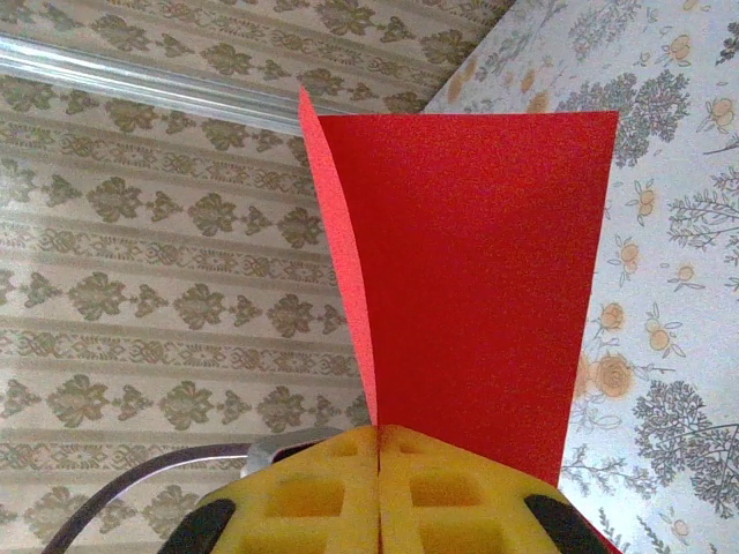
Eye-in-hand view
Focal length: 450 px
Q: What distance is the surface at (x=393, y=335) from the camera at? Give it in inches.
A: around 4.3 in
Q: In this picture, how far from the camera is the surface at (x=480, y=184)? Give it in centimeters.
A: around 10.3 cm
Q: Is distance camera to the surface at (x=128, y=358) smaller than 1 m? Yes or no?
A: yes
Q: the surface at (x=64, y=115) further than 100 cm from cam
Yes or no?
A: no
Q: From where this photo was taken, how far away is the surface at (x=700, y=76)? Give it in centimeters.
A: around 26.6 cm
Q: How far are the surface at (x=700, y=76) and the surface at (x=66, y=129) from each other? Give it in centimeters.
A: around 75.5 cm
